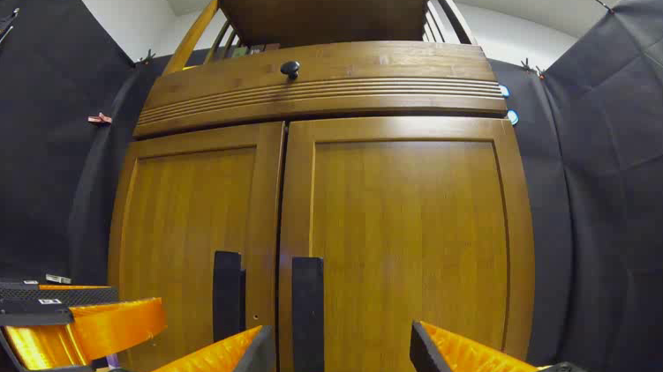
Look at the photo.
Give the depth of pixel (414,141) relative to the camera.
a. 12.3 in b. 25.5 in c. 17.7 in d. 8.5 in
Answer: a
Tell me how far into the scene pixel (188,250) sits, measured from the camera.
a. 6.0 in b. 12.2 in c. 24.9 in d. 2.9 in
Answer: b
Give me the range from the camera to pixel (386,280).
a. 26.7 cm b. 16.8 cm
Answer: a
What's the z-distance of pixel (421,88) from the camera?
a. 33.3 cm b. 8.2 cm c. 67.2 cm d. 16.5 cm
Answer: a
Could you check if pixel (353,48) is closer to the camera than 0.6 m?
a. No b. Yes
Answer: b
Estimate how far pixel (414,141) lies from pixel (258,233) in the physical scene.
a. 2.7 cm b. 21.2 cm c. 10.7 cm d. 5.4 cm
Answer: b
